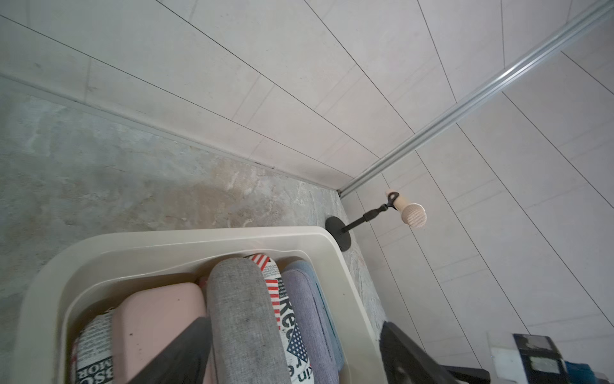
In terms of depth, which comes first from the camera: the spot at (379,318) or the spot at (200,286)?
a) the spot at (379,318)
b) the spot at (200,286)
b) the spot at (200,286)
In three-dimensional space, how far apart are the spot at (293,241) and the spot at (402,157)?
a) 1143 mm
b) 352 mm
c) 2058 mm
d) 635 mm
d) 635 mm
The spot at (290,209) from the spot at (200,286), distance?
a) 367 mm
b) 1373 mm
c) 884 mm
d) 570 mm
a) 367 mm
I'm wondering how far the spot at (309,356) is from the spot at (379,318).
a) 449 mm
b) 745 mm
c) 1235 mm
d) 2048 mm
a) 449 mm
At what distance from the camera does the spot at (309,356) appear?
a) 94 mm
b) 274 mm
c) 161 mm
b) 274 mm
In this picture, how far from the camera is the spot at (293,241)?
a) 158 mm
b) 112 mm
c) 311 mm
d) 221 mm
c) 311 mm
Tell me which of the spot at (402,157) and the spot at (290,209) is more distant from the lens.
a) the spot at (290,209)
b) the spot at (402,157)
b) the spot at (402,157)
